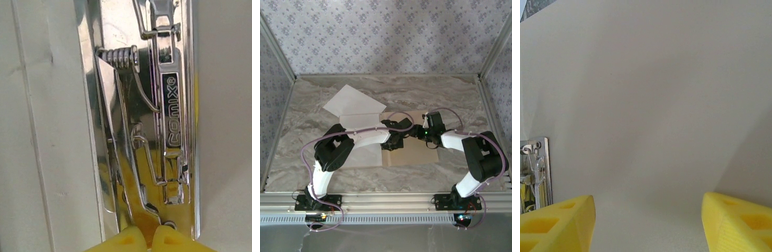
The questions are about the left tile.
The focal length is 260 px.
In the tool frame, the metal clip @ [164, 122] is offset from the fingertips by 0 cm to the right, 4 cm up and 1 cm forward.
